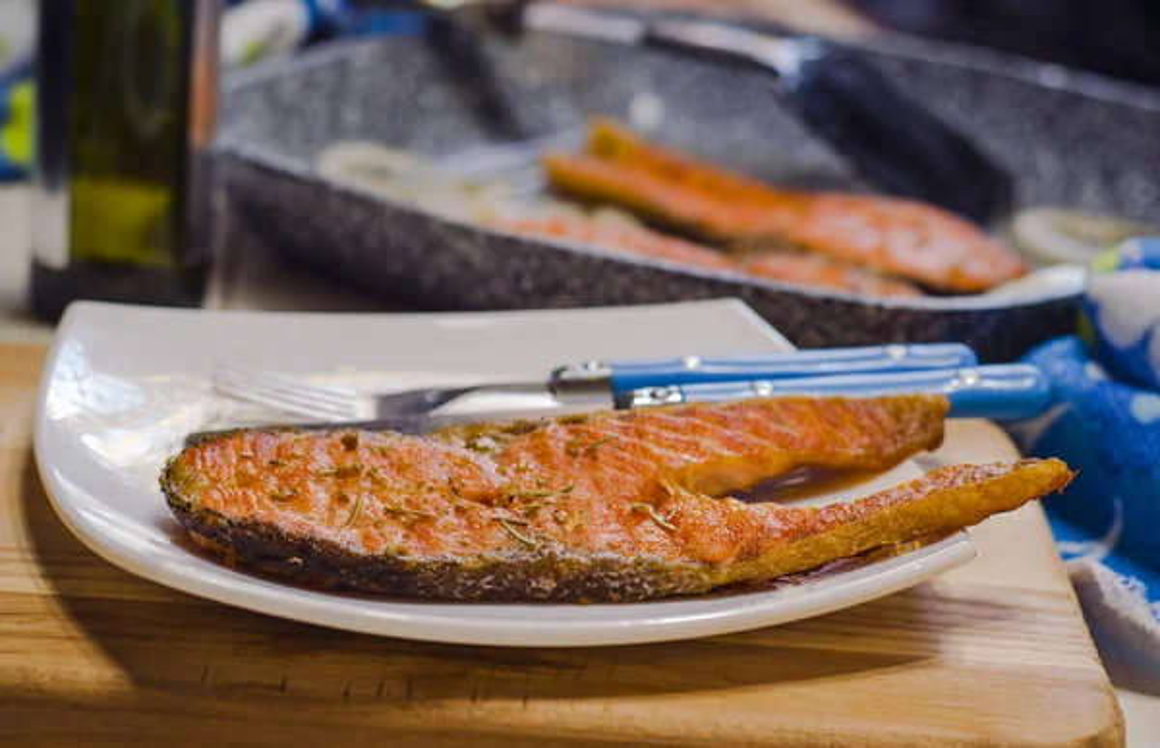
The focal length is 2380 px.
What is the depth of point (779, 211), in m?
0.872
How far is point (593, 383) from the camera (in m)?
0.632
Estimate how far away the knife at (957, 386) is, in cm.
62.5
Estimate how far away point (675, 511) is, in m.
0.551
